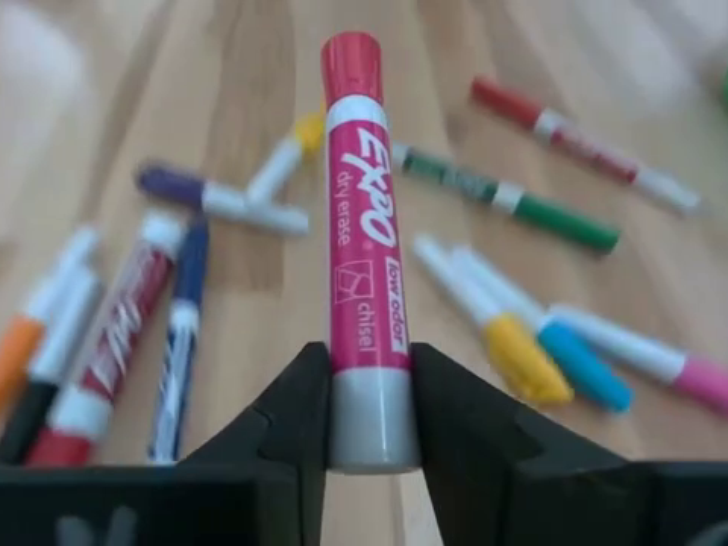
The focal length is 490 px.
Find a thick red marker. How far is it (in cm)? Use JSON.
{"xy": [554, 129], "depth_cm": 27.2}
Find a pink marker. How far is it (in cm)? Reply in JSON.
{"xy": [372, 414], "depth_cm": 8.9}
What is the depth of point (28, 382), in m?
0.17
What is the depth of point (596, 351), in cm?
19.6
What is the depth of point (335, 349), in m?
0.10
